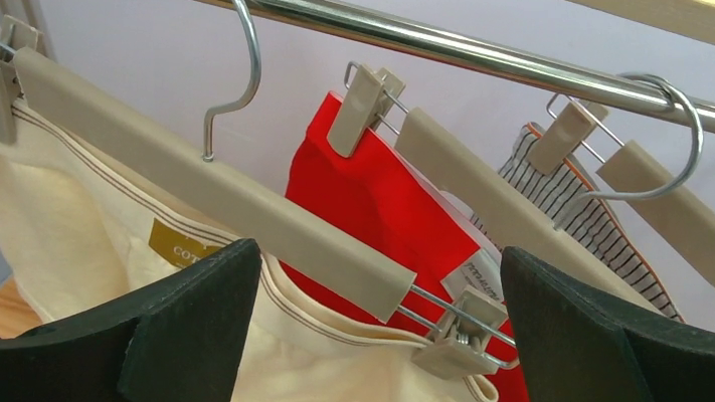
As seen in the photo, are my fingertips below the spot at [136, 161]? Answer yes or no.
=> Yes.
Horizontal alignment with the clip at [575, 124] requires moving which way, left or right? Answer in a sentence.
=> In the photo, the clip at [575, 124] is found to the right of the gripper.
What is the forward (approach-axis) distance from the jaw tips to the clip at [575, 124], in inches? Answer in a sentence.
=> Only counting the approach direction, the clip at [575, 124] is forward of the fingertip plane by 5.1 in.
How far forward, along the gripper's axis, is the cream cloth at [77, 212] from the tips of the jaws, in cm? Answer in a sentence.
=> Ignoring sideways offset, the cream cloth at [77, 212] is ahead of the fingertips along the approach axis by 6.4 cm.
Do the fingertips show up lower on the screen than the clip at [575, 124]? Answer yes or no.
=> Yes.
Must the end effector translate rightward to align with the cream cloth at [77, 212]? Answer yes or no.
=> No.
